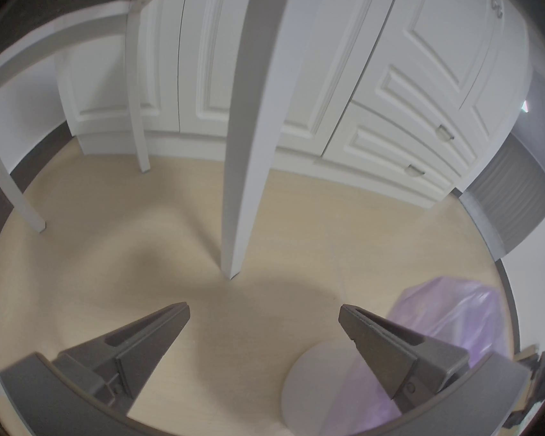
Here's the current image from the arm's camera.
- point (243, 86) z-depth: 7.3 cm
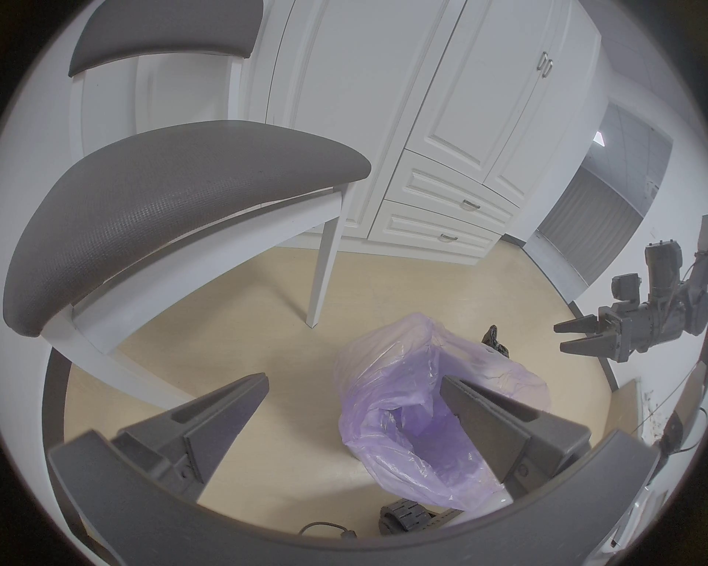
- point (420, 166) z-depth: 54.7 cm
